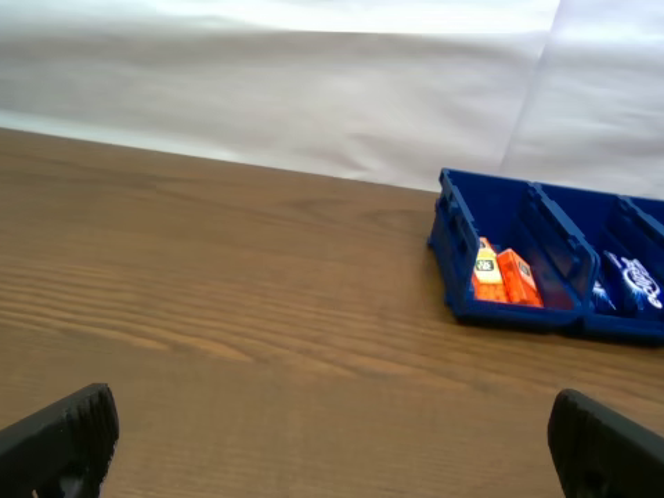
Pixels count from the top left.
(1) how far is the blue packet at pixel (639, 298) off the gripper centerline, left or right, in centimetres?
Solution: 24.7 centimetres right.
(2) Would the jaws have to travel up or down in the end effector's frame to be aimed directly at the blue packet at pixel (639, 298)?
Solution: Down.
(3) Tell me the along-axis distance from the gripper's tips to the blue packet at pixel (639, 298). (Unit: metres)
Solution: Approx. 0.260 metres.
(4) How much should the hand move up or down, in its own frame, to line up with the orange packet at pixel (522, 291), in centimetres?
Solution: 13.0 centimetres down.
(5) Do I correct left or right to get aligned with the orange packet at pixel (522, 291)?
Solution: Right.
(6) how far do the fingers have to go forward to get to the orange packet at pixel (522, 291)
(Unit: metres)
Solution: Approx. 0.270 metres.
